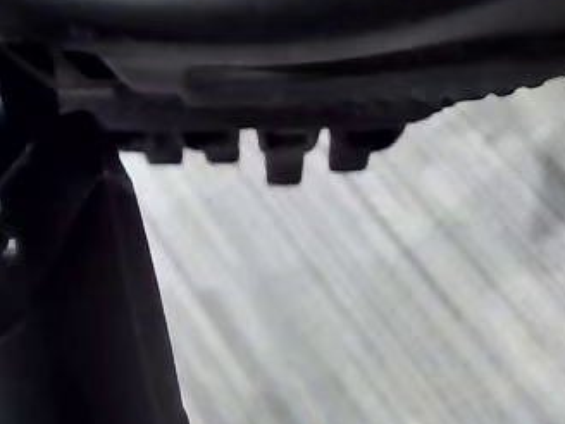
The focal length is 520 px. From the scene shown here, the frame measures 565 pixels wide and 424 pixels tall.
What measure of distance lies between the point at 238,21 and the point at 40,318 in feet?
0.120

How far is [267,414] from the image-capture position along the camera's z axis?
80.1cm

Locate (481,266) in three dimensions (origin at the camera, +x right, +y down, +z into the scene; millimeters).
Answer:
(226, 63, 646)

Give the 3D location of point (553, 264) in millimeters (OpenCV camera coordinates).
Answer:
(291, 57, 619)

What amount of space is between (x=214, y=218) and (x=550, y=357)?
0.444m

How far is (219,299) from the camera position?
0.790 metres

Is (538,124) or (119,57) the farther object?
(538,124)

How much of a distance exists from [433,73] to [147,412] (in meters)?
0.059

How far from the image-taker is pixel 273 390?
0.787 metres

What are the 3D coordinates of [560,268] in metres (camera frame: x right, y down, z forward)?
(0.297, 0.061, 0.618)

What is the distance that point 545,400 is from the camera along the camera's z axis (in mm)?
651

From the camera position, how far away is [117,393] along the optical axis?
0.063 meters

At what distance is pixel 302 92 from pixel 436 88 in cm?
1.9

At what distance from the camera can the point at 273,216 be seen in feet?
2.390

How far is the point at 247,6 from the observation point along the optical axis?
51 millimetres

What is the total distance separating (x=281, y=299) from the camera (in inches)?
29.57

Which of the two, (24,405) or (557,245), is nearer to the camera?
(24,405)

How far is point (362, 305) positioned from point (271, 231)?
0.508ft

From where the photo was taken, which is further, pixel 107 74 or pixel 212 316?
pixel 212 316

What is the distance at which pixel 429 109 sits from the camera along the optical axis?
0.271 ft

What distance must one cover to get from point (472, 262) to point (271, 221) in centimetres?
25.3
